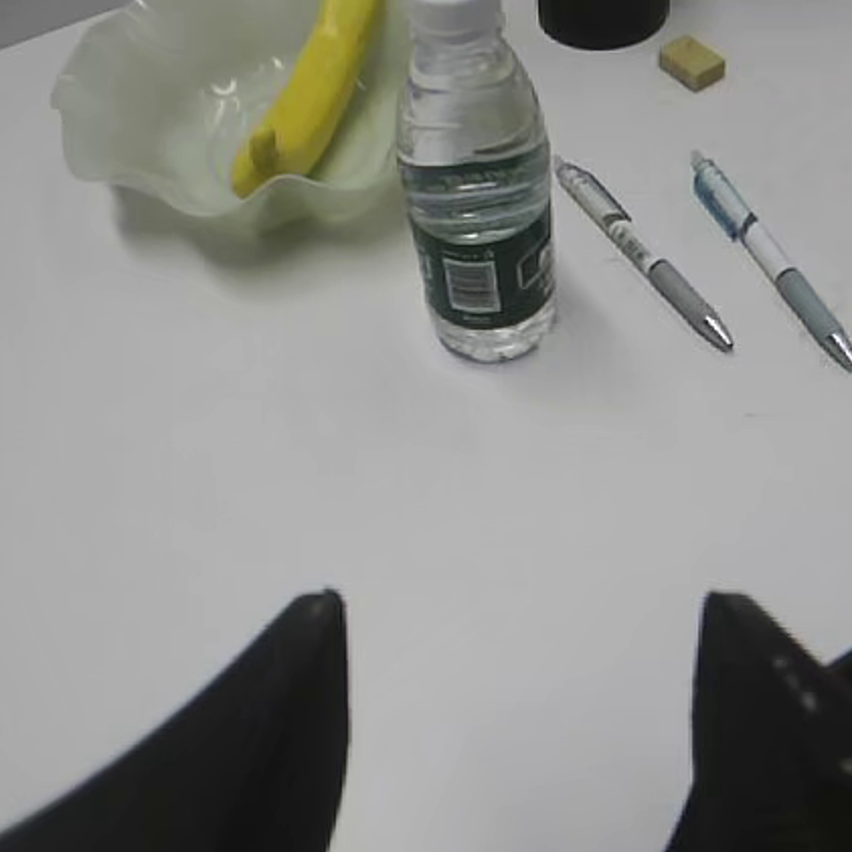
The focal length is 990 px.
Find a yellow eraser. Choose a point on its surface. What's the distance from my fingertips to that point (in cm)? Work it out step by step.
Where the fingertips would meet: pixel (515, 656), depth ~ 12.0 cm
Yellow eraser: pixel (687, 59), depth ~ 54.2 cm
Ahead = object depth - fingertip depth = 54.2 - 12.0 = 42.2 cm
Right of the fingertips ~ 10.1 cm
Down from the fingertips ~ -21.3 cm
Distance = sqrt(ahead**2 + right**2 + down**2) = sqrt(42.2**2 + 10.1**2 + (-21.3)**2) = 48.3 cm
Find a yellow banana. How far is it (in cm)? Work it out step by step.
Pixel: (290, 140)
Opposite edges: (296, 66), (349, 95)
Size in pixels = sqrt((349 - 296)**2 + (95 - 66)**2) = 60 px
Actual size ~ 3.0 cm
Depth = focal length * actual size / size in pixels = 990 * 3.0 / 60 = 49.5 cm
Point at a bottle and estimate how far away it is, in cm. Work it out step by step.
Pixel: (470, 130)
Opposite edges: (402, 170), (544, 141)
Size in pixels = sqrt((544 - 402)**2 + (170 - 141)**2) = 145 px
Actual size ~ 5.4 cm
Depth = focal length * actual size / size in pixels = 990 * 5.4 / 145 = 36.9 cm
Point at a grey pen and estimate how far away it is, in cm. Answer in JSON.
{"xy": [713, 189], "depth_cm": 48.6}
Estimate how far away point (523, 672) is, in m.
0.358
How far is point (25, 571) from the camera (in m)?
0.398
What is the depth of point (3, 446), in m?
0.436
